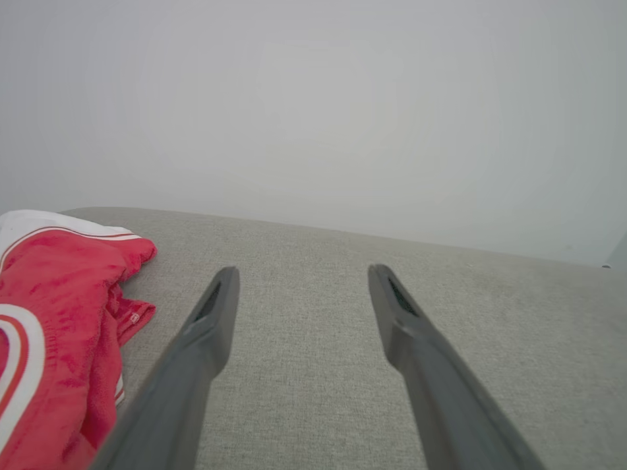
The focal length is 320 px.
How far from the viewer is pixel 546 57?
495 millimetres

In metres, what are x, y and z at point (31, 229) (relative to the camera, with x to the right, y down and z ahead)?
(-0.243, -0.005, 0.271)

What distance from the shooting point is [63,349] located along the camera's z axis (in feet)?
0.558

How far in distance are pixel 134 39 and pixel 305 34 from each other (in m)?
0.246

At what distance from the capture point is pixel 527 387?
25.6 cm

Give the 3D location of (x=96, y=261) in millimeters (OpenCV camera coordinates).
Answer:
(-163, 20, 240)

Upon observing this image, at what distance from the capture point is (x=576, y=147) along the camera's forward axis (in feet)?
1.857

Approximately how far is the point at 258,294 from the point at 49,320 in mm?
163

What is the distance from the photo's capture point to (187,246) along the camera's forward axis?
0.371 metres

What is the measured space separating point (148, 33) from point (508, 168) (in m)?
0.615

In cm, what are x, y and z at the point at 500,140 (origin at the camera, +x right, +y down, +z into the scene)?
(31.5, -15.9, 55.0)

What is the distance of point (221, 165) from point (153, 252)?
0.787ft

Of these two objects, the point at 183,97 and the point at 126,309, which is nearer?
the point at 126,309

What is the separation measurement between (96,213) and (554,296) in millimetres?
570

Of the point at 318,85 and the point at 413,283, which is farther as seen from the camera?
the point at 318,85

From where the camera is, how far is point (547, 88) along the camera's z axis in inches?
20.31

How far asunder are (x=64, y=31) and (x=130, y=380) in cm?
51.2

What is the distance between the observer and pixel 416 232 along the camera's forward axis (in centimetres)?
61.9

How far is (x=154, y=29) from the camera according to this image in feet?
1.457

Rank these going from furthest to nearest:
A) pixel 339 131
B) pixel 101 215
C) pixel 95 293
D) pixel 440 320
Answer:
pixel 339 131 > pixel 101 215 > pixel 440 320 > pixel 95 293

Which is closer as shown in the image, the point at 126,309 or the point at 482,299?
the point at 126,309

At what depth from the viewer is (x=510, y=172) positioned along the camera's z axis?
0.578 metres

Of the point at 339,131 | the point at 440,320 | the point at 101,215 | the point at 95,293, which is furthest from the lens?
the point at 339,131
